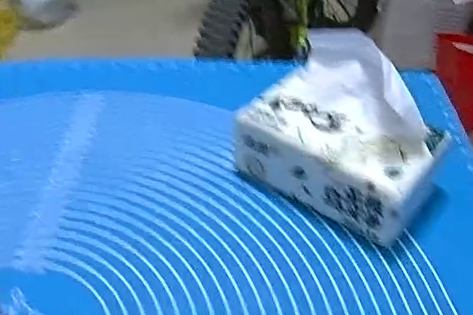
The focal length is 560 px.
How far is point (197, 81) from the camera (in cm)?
52.5
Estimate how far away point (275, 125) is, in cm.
37.7
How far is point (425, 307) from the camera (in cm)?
32.3
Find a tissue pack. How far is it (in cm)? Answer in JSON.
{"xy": [314, 148], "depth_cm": 35.9}
